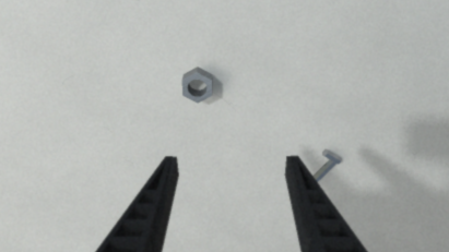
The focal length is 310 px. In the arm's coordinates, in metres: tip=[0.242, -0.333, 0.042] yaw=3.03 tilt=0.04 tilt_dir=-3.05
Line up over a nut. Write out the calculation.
Nut: pixel (197, 93)
Going straight down, the gripper lands at: (226, 53)
Gap right in the image ≈ -0.019 m
Gap up in the image ≈ -0.025 m
Image right, in the arm's axes = (cos(yaw), sin(yaw)) = (cos(3.03), sin(3.03)) = (-0.994, 0.111)
Image up, in the arm's axes = (-sin(yaw), cos(yaw)) = (-0.111, -0.994)
Move = gap right * image right + gap up * image up = -0.019 * (-0.994, 0.111) + (-0.025) * (-0.111, -0.994) = (0.022, 0.023) m
Target = tip + move = (0.242, -0.333) + (0.022, 0.023) = (0.264, -0.310) m
Length of the move = sqrt(0.022^2 + 0.023^2) = 0.032 m
Lined up to begin with (within 0.02 m)? 0.032 >= 0.02, so no
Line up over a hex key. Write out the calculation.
Hex key: pixel (328, 165)
Going straight down, the gripper lands at: (226, 53)
Gap right in the image ≈ 0.078 m
Gap up in the image ≈ -0.091 m
Image right, in the arm's axes = (cos(yaw), sin(yaw)) = (cos(3.03), sin(3.03)) = (-0.994, 0.111)
Image up, in the arm's axes = (-sin(yaw), cos(yaw)) = (-0.111, -0.994)
Move = gap right * image right + gap up * image up = 0.078 * (-0.994, 0.111) + (-0.091) * (-0.111, -0.994) = (-0.067, 0.099) m
Target = tip + move = (0.242, -0.333) + (-0.067, 0.099) = (0.175, -0.234) m
Length of the move = sqrt((-0.067)^2 + 0.099^2) = 0.120 m
Lined up to begin with (within 0.02 m)? 0.120 >= 0.02, so no
